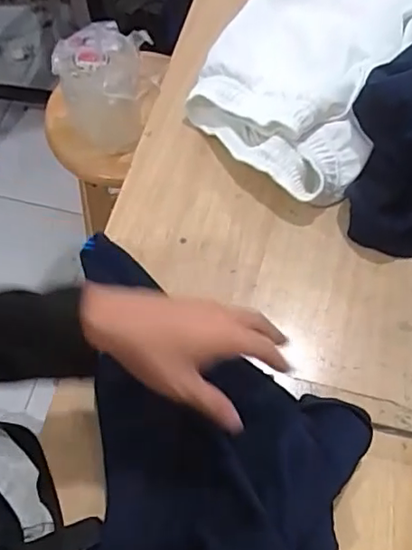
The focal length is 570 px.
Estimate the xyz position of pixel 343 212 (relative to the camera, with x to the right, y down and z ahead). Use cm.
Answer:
(16.2, -7.2, 67.3)

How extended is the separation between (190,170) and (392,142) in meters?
0.236

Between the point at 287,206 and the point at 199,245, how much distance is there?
0.383ft

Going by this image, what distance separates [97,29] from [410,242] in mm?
590

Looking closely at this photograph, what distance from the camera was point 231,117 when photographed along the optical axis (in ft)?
2.342

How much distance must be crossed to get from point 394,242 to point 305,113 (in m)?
0.177

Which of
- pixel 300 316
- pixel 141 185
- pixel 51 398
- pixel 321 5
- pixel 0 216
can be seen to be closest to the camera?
pixel 51 398

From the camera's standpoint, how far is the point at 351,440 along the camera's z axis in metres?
0.491

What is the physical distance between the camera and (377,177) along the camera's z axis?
0.654m

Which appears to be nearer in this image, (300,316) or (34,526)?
(34,526)

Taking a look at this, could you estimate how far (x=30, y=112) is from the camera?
1.918 metres

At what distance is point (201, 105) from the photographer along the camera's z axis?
740mm

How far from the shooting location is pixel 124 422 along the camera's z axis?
50.8 cm

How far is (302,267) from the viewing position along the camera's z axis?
2.117 feet

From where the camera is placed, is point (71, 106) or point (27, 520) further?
point (71, 106)

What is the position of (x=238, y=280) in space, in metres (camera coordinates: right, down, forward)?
(0.036, 0.008, 0.640)

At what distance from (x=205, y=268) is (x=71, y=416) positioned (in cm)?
22.0

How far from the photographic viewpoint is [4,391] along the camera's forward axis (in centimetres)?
53.0

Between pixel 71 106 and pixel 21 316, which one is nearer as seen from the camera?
pixel 21 316

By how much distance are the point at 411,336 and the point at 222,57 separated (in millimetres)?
409

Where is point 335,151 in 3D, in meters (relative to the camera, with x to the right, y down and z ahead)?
(0.152, -0.142, 0.680)

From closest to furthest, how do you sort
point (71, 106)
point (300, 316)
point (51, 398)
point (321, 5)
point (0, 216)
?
1. point (51, 398)
2. point (300, 316)
3. point (321, 5)
4. point (71, 106)
5. point (0, 216)

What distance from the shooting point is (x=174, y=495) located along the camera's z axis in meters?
0.488
